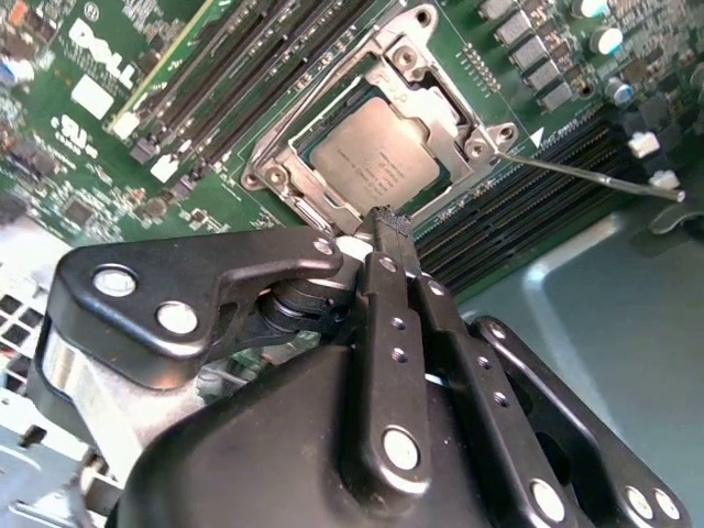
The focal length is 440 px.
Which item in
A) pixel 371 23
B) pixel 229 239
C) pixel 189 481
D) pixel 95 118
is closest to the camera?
pixel 189 481

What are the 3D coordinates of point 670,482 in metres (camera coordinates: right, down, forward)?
(0.092, 0.064, 0.125)

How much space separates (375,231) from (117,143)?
0.399ft

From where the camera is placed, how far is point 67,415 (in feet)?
0.255

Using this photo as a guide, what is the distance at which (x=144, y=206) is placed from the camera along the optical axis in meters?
0.200

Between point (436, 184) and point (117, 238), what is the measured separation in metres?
0.155

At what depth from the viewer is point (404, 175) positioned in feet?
0.591

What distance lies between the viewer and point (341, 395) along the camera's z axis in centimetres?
7.6

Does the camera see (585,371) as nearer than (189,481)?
No

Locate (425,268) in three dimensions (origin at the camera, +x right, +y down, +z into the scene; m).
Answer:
(0.036, 0.004, 0.213)

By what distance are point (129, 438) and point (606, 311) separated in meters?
0.176

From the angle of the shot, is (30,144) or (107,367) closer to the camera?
(107,367)

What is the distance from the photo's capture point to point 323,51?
160 mm

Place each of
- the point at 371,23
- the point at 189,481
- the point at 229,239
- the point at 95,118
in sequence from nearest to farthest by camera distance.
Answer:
1. the point at 189,481
2. the point at 229,239
3. the point at 371,23
4. the point at 95,118

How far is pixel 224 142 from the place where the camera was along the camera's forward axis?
0.180 m

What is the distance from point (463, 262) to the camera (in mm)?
211

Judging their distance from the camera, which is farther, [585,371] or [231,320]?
[585,371]

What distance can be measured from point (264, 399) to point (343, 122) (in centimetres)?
12.6

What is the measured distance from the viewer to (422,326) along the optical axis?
110mm

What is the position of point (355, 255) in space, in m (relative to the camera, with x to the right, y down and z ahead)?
(0.001, -0.002, 0.127)

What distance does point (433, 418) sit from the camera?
0.081 meters

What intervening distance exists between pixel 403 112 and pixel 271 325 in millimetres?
99
